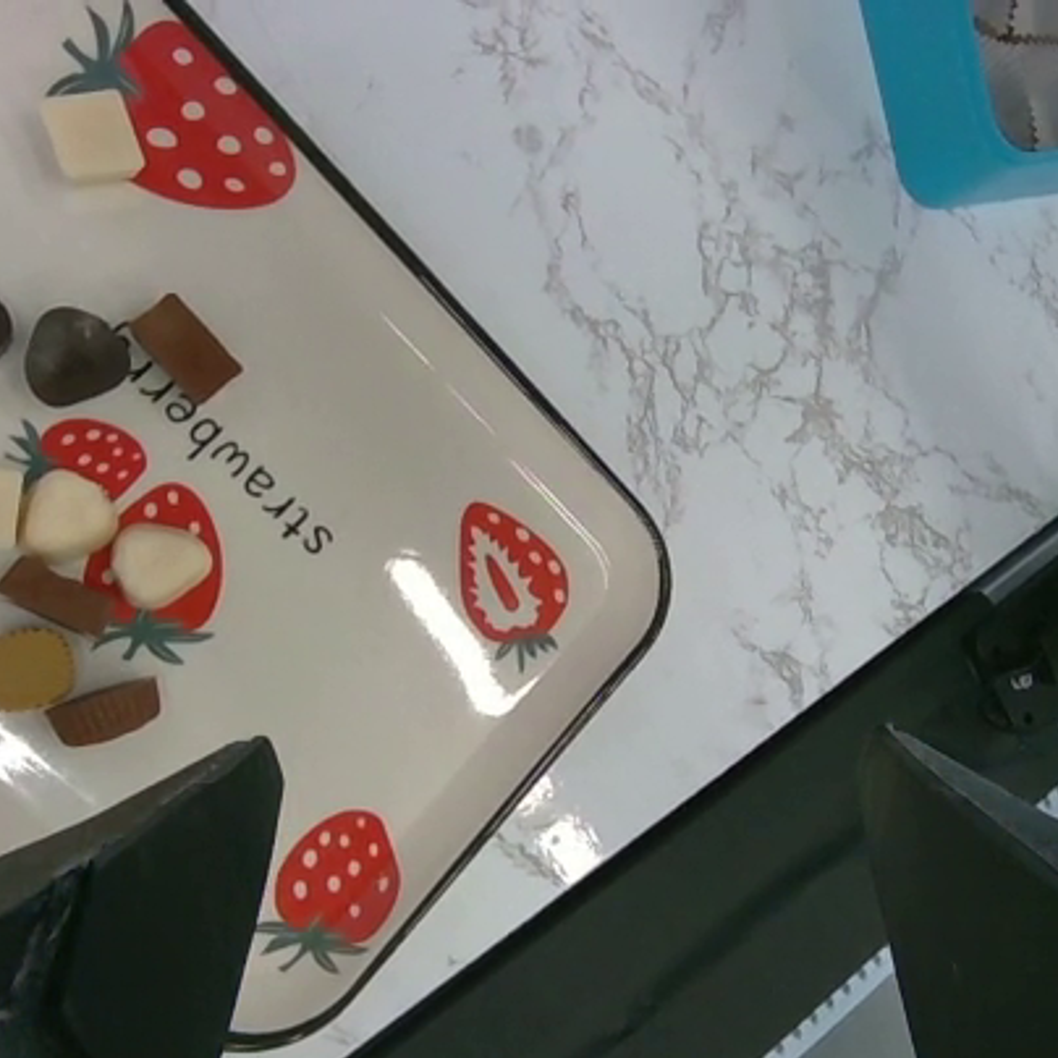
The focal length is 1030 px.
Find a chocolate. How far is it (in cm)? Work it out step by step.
Location: (179, 341)
Edge pixels: (151, 310), (221, 388)
Size in pixels = √((221 - 151)² + (388 - 310)²) = 105 px
Actual size ≈ 3.4 cm
Depth = focal length · actual size / size in pixels = 1030 · 3.4 / 105 = 33.4 cm
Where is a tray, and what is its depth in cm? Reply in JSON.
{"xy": [441, 582], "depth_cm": 41.0}
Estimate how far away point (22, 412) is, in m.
0.352
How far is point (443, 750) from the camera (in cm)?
41.0
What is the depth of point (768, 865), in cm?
46.8
